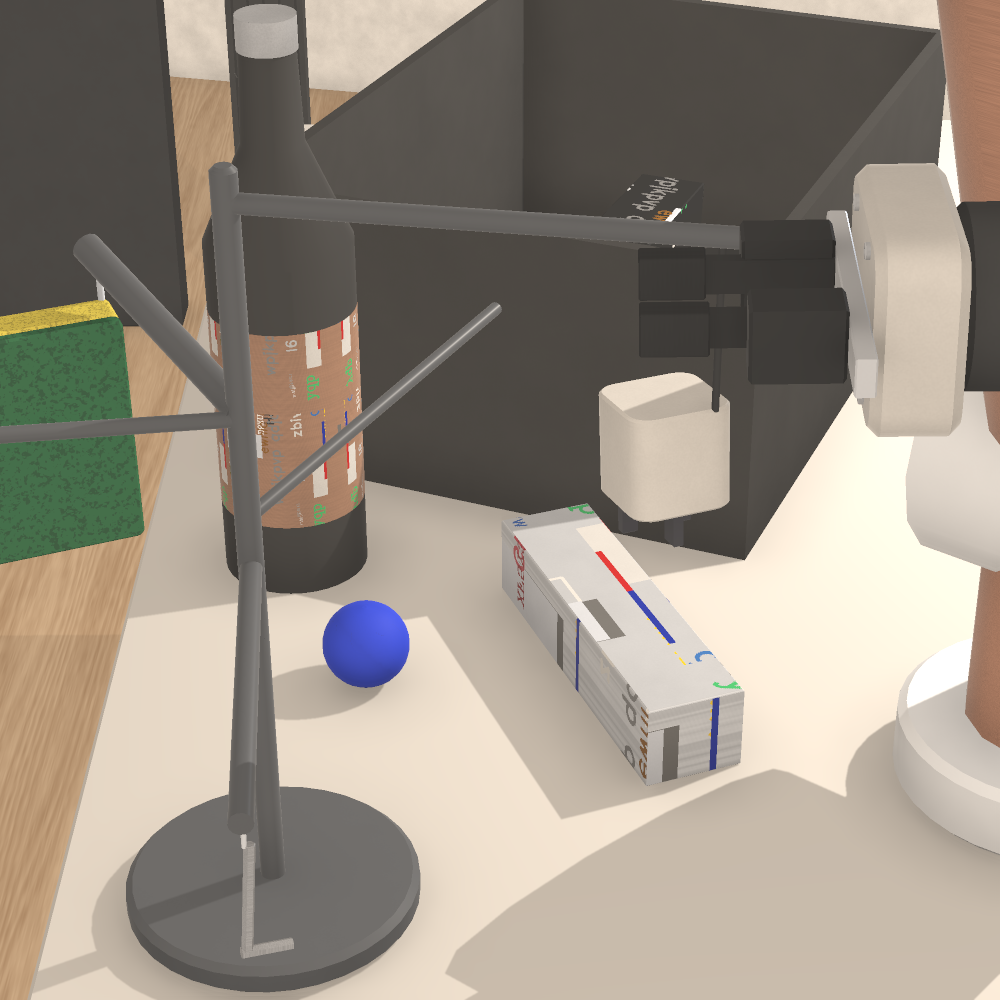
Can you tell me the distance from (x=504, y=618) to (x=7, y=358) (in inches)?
14.20

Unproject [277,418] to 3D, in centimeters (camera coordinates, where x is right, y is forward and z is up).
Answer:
(-11.2, 114.7, 4.1)

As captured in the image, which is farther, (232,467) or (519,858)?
(519,858)

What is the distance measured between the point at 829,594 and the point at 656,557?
0.096 meters

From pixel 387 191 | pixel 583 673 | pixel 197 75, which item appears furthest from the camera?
pixel 197 75

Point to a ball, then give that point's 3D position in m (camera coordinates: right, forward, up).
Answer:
(365, 644), at (-0.065, 1.097, -0.069)

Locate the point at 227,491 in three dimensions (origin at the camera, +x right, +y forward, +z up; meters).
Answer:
(-0.142, 1.189, 0.004)

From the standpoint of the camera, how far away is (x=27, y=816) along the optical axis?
2.399 metres

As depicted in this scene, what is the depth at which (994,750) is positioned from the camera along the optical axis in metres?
1.017

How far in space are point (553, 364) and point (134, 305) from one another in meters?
0.363

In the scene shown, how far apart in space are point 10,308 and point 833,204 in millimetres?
2339

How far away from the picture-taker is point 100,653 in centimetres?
266.4

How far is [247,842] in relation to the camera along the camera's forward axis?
0.769 m

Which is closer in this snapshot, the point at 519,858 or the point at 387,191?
the point at 519,858

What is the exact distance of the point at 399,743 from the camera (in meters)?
1.084

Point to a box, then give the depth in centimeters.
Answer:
(622, 645), 107.9 centimeters

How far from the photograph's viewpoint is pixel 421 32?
165.71 inches

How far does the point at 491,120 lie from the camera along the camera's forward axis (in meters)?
1.548

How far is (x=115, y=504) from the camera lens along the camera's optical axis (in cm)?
94.7
